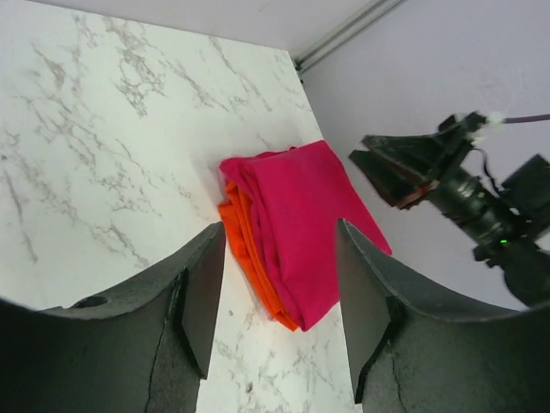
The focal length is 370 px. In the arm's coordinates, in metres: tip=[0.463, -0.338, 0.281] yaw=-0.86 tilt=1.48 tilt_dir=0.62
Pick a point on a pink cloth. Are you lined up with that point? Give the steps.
Pink cloth: at (299, 189)
Where the gripper would land if it went straight down: (66, 329)
Gap right in the image ≈ 0.224 m
Gap up in the image ≈ 0.205 m
Image right, in the arm's axes = (cos(yaw), sin(yaw)) = (cos(-0.86), sin(-0.86)) = (0.652, -0.758)
Image up, in the arm's axes = (-sin(yaw), cos(yaw)) = (0.758, 0.652)
Move = gap right · image right + gap up · image up = 0.224 · (0.652, -0.758) + 0.205 · (0.758, 0.652) = (0.301, -0.036) m
New position = tip + move = (0.463, -0.338) + (0.301, -0.036) = (0.764, -0.374) m
Distance to move = √(0.301² + (-0.036)²) = 0.303 m
Lined up (within 0.02 m)? 0.303 ≥ 0.02, so no
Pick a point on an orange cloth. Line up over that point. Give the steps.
Orange cloth: at (234, 210)
Where the gripper would land if it went straight down: (66, 329)
Gap right in the image ≈ 0.145 m
Gap up in the image ≈ 0.159 m
Image right, in the arm's axes = (cos(yaw), sin(yaw)) = (cos(-0.86), sin(-0.86)) = (0.652, -0.758)
Image up, in the arm's axes = (-sin(yaw), cos(yaw)) = (0.758, 0.652)
Move = gap right · image right + gap up · image up = 0.145 · (0.652, -0.758) + 0.159 · (0.758, 0.652) = (0.215, -0.006) m
New position = tip + move = (0.463, -0.338) + (0.215, -0.006) = (0.678, -0.344) m
Distance to move = √(0.215² + (-0.006)²) = 0.215 m
Already lined up (within 0.02 m)? 0.215 ≥ 0.02, so no
